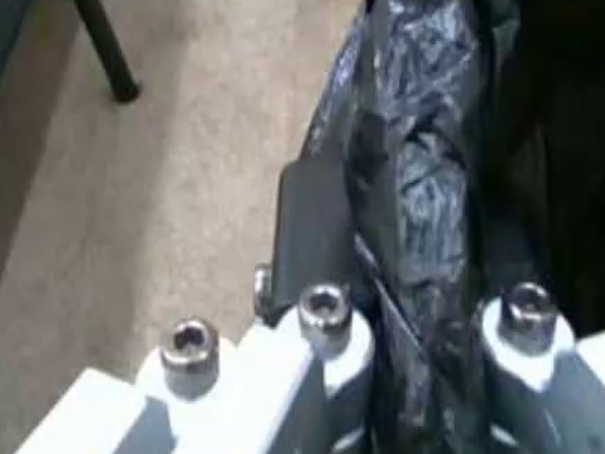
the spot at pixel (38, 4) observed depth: 91.2 cm
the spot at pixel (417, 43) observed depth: 10.4 cm
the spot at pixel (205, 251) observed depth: 61.5 cm
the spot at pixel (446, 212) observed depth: 9.6 cm
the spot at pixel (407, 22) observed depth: 10.6 cm
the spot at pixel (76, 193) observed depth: 69.6 cm
